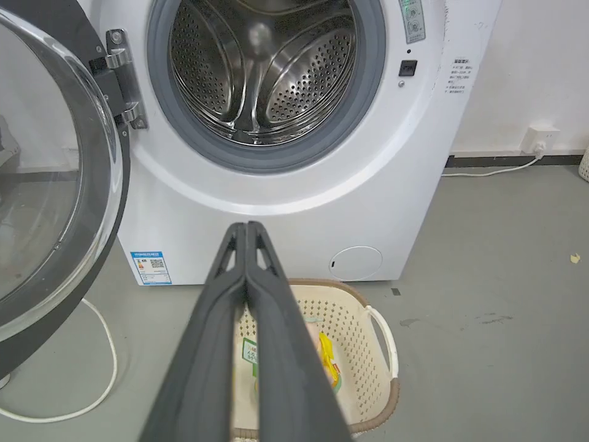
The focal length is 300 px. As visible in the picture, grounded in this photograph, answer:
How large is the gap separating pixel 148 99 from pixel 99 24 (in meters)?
0.113

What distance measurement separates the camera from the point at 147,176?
48.5 cm

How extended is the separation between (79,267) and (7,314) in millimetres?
72

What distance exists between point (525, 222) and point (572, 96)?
0.505 m

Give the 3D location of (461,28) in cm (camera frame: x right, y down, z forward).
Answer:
(21.6, -25.0, 40.2)

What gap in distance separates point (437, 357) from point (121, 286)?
71.4 centimetres

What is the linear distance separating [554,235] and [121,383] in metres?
1.158

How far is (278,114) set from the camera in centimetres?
82.9

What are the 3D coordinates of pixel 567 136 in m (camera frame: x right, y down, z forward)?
(0.990, -0.308, 1.168)

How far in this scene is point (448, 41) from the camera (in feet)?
1.346

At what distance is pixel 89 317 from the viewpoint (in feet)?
2.060

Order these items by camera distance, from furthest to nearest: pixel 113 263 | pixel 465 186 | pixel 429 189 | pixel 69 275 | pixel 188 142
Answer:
pixel 465 186 → pixel 113 263 → pixel 429 189 → pixel 188 142 → pixel 69 275

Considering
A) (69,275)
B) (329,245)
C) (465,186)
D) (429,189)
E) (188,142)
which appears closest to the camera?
(69,275)

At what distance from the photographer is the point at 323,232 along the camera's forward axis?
608 millimetres

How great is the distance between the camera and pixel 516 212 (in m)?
0.995

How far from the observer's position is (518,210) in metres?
1.005

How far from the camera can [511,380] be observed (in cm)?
59.5

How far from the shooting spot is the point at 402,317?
2.261ft

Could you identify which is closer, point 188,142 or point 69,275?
point 69,275

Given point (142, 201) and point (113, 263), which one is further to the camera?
point (113, 263)

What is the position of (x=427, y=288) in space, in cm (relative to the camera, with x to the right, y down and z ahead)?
(31.1, 15.9, 75.5)

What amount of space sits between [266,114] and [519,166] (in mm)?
996

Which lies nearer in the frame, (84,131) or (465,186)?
(84,131)
